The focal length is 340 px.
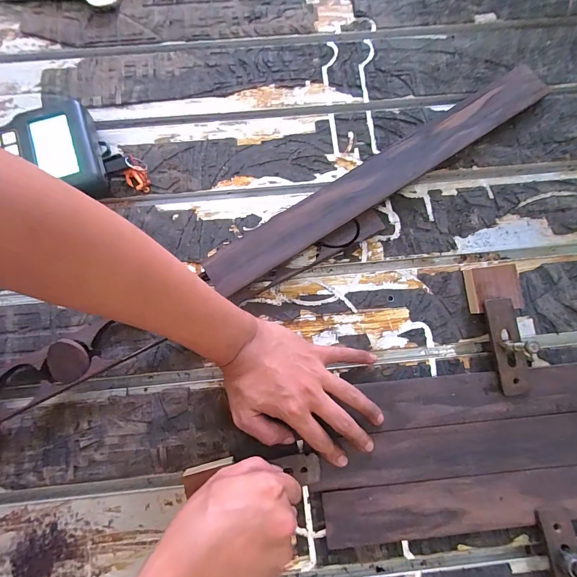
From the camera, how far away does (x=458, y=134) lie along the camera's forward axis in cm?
39.4

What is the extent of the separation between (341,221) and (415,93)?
20.4cm

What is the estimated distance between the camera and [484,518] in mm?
329

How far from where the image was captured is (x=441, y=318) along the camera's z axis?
373mm

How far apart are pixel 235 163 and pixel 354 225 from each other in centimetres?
15.9

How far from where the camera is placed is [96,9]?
1.399ft

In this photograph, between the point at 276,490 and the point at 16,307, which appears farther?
the point at 16,307

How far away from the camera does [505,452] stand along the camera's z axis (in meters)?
0.338

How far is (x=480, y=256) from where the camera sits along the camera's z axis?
39.7 centimetres

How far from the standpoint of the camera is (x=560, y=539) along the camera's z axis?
31.9 centimetres

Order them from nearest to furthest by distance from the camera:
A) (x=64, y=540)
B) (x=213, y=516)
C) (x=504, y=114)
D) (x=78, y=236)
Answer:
1. (x=78, y=236)
2. (x=213, y=516)
3. (x=64, y=540)
4. (x=504, y=114)

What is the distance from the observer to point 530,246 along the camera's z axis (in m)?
0.390

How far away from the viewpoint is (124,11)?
0.429 metres

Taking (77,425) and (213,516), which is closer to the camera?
(213,516)

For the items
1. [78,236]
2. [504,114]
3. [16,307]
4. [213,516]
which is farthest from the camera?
[504,114]

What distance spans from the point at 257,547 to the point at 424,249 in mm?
323

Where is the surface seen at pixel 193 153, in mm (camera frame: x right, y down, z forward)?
(-112, -159, 399)

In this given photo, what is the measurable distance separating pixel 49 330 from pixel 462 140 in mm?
505

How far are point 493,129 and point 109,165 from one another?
1.466 ft

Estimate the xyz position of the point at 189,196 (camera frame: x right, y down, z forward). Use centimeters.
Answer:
(-11.5, -10.6, 39.3)

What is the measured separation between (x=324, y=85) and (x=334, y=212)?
18.0 cm

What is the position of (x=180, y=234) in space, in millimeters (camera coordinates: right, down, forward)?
(-122, -61, 382)

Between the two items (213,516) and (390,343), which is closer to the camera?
(213,516)
